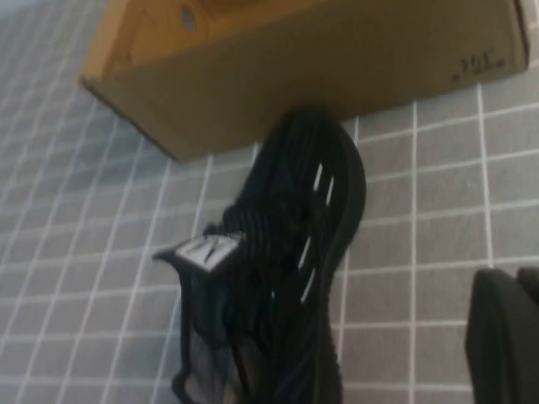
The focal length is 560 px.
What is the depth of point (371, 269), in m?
0.388
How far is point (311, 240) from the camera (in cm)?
40.0
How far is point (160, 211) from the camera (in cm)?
51.8
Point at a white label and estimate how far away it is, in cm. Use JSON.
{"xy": [209, 251], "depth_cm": 37.8}
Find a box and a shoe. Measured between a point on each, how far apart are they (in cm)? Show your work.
Box: at (201, 56), depth ≈ 40.9 cm
Shoe: at (259, 364), depth ≈ 37.6 cm
Offset in the image plane ≈ 21.7 cm
Depth offset = 40.9 - 37.6 = 3.3 cm
Distance = √(offset in the image plane² + depth offset²) = √(21.7² + 3.3²) = 21.9 cm
